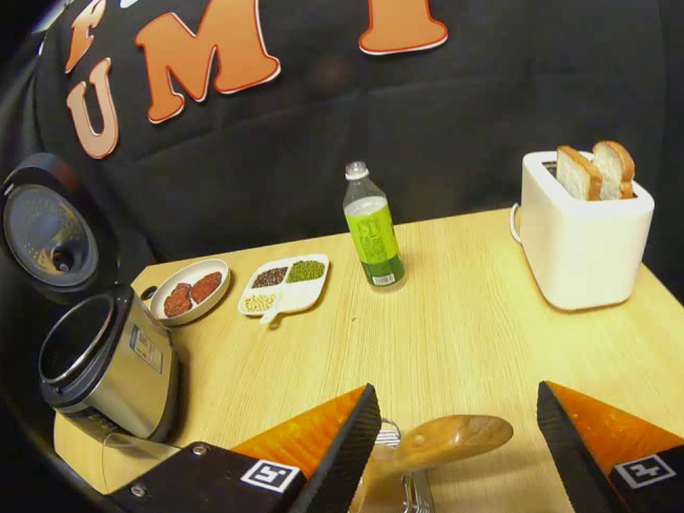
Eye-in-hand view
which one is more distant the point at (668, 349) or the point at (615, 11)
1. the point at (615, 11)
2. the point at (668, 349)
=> 1
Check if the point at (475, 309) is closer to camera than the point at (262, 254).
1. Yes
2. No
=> 1
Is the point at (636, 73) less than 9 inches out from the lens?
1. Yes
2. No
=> 2
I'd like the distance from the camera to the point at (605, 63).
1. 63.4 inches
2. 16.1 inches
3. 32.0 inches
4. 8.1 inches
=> 2
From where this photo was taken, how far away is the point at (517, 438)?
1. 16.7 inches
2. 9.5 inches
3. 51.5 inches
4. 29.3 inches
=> 2
